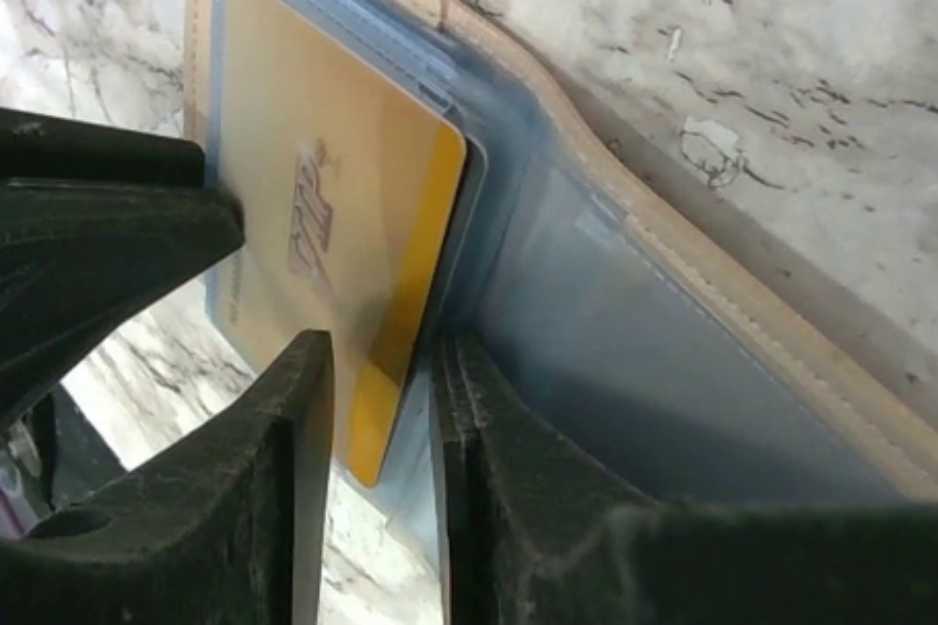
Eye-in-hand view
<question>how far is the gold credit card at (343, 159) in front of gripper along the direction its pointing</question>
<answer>2 cm.</answer>
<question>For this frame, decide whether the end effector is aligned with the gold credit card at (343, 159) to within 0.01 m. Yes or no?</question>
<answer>no</answer>
